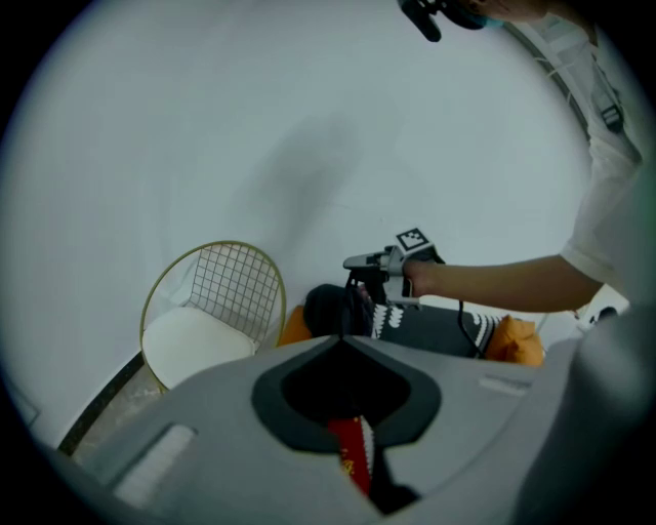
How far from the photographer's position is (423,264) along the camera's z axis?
0.885 ft

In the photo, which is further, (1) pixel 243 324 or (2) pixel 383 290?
(1) pixel 243 324

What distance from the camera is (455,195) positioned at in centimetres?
47.5

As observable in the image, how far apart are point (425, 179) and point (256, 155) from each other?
1.931 ft

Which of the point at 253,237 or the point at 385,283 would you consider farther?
the point at 253,237

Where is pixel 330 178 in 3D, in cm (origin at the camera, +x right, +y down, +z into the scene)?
(-0.2, -26.7, 46.7)

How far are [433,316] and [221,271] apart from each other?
0.95 meters

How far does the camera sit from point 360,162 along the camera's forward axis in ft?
1.49

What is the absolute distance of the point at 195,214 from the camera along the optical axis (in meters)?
0.44

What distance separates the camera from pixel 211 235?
0.48m

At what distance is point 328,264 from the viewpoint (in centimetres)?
54.4

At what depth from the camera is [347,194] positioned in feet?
1.59

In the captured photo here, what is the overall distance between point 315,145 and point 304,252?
36.2cm

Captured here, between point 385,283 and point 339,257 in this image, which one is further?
point 339,257

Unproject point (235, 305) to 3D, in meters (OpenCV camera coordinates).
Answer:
(-0.382, 0.177, 0.548)

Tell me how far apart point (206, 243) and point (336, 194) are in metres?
0.51

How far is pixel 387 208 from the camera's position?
0.50 m
